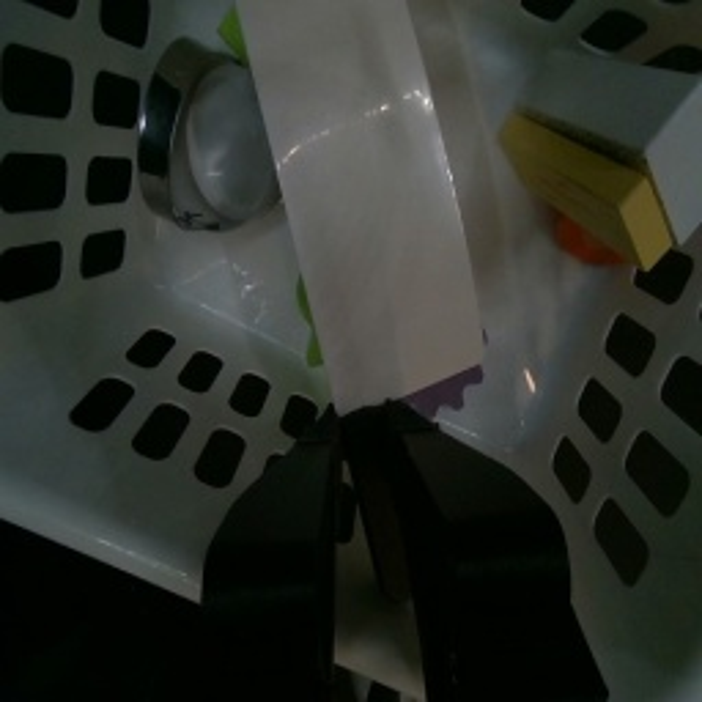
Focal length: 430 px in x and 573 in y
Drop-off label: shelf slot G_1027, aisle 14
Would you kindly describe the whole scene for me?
A black gripper reaches into a pale plastic basket with rows of holes in its sides, and a long white flat-sided object lies at its tips. Around it are a shiny metallic ring-shaped item, a yellow box-like piece beside a white one, and bits of green, purple and orange. The lighting is quite dim.
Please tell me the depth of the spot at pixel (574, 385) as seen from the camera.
21.9 cm.
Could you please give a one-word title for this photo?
Basket
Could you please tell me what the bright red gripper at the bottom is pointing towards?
The gripper is black; it points towards a long white object.
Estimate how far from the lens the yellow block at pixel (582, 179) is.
14.5 cm.
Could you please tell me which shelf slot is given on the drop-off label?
The shelf slot on the label is G_1027.
